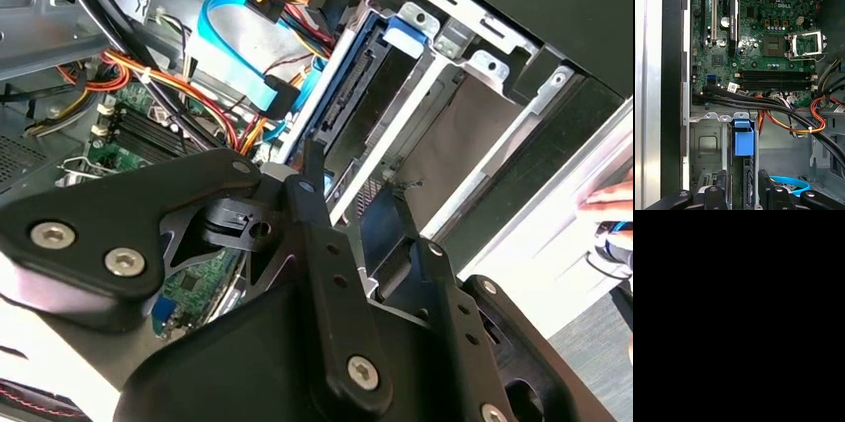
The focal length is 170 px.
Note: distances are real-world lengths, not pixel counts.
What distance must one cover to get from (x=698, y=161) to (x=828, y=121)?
25.3 centimetres

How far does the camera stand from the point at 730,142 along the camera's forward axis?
196 mm

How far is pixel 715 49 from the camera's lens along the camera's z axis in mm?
331

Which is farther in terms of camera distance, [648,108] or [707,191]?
[648,108]

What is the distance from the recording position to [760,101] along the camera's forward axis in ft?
0.896

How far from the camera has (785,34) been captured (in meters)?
0.348

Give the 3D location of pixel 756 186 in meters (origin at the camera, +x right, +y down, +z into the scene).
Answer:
(0.018, 0.094, 0.198)

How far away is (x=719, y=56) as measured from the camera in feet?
1.085

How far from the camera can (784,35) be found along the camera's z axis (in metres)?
0.347

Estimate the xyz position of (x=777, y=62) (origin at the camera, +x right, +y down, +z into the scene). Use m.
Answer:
(0.073, -0.083, 0.344)

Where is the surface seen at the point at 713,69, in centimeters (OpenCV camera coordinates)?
(-5.1, -6.8, 32.9)

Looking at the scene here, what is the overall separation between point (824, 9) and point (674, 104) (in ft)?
1.099

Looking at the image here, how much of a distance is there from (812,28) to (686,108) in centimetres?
31.3

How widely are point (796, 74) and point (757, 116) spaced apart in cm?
12.9

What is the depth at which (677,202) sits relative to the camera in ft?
0.299

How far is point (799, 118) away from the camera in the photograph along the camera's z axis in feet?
0.913

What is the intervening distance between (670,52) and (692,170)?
24.3 cm

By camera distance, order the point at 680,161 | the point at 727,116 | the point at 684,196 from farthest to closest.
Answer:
the point at 727,116
the point at 680,161
the point at 684,196

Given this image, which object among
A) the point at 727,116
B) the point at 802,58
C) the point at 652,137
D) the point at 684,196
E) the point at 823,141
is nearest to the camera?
the point at 684,196

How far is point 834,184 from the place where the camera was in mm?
297

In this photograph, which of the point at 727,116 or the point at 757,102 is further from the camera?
the point at 757,102

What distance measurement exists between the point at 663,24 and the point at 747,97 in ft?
0.481

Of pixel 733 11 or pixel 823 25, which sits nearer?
pixel 733 11
